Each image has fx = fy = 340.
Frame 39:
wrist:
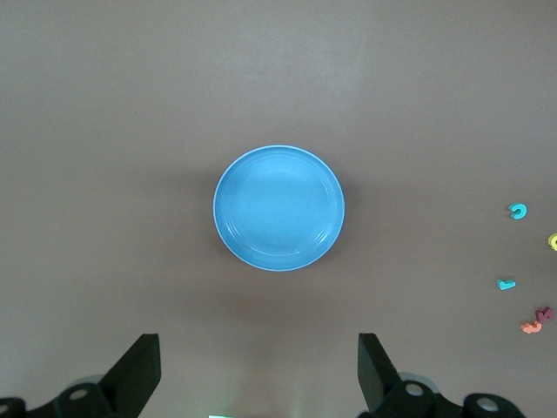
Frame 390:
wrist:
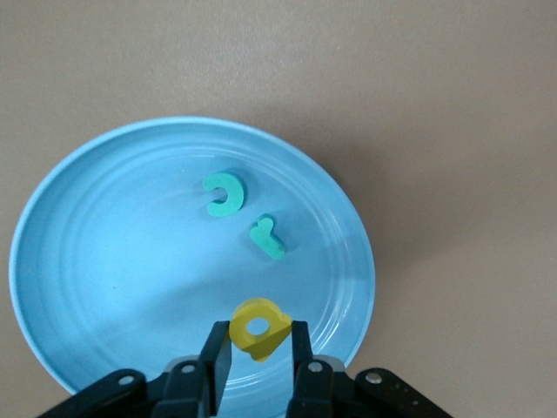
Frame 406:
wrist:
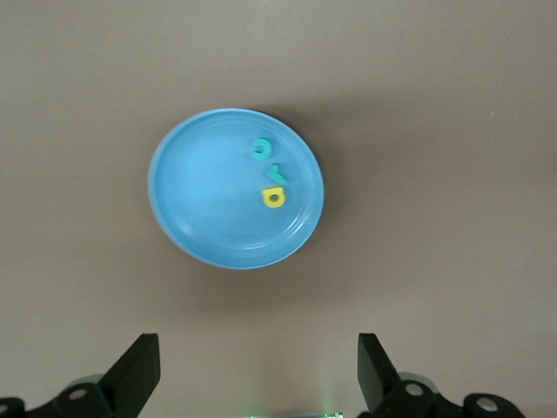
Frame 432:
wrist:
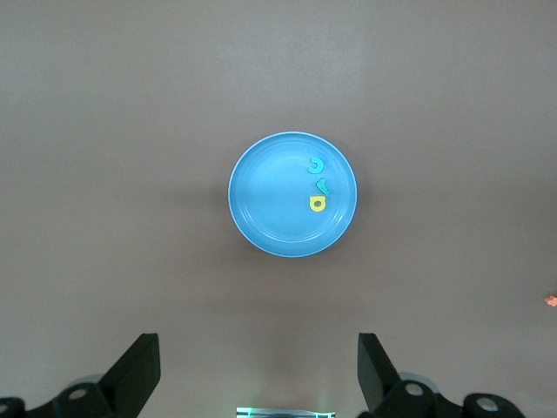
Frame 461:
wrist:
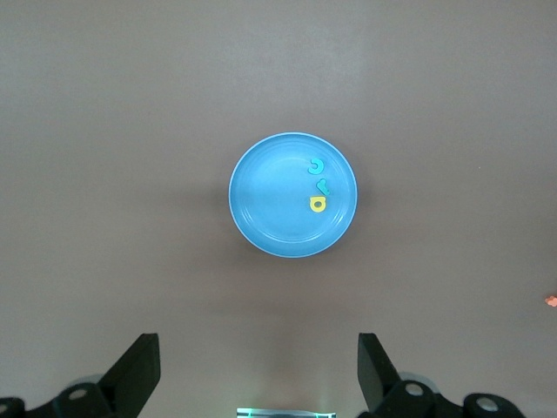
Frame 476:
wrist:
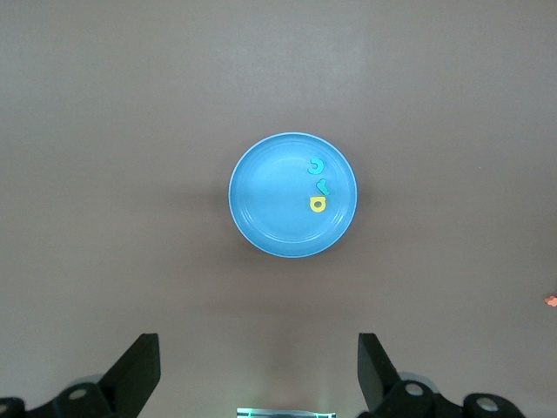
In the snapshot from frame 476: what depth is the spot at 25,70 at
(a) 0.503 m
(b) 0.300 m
(a)
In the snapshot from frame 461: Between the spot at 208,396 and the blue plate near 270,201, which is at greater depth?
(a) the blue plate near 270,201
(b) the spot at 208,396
(b)
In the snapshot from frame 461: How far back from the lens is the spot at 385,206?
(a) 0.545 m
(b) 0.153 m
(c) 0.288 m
(a)
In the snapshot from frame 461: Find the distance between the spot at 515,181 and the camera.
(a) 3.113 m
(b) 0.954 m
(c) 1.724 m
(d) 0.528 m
(d)
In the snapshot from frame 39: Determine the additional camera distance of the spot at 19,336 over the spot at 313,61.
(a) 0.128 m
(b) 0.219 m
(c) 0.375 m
(a)
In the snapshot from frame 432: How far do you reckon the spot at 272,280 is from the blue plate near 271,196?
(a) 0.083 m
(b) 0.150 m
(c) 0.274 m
(b)
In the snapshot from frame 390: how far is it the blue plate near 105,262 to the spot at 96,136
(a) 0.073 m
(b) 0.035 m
(a)
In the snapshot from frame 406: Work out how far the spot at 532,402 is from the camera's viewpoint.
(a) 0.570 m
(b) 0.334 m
(a)
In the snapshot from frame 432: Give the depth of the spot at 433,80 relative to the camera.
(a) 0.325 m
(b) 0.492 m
(b)
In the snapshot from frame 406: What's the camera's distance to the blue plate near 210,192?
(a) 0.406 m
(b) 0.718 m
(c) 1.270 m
(a)
